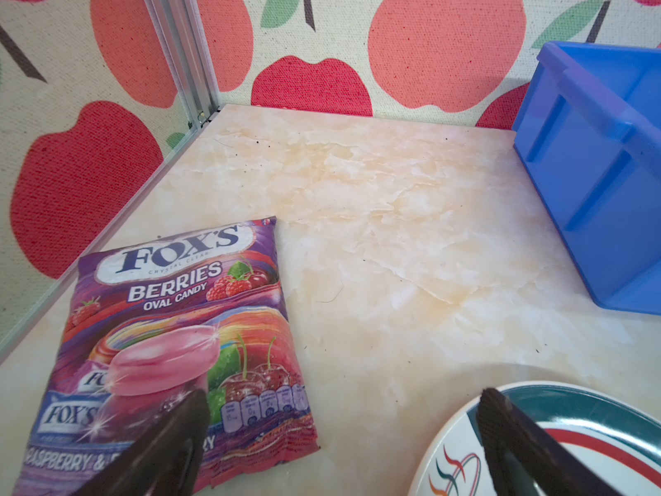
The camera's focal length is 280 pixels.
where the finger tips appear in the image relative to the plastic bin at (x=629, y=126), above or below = below
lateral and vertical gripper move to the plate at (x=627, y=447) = 6 inches right and 2 inches down
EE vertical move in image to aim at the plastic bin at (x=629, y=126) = up
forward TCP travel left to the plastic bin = 5 inches
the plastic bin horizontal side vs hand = right
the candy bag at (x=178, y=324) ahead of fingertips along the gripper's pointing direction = 2 inches
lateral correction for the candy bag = 3 inches left
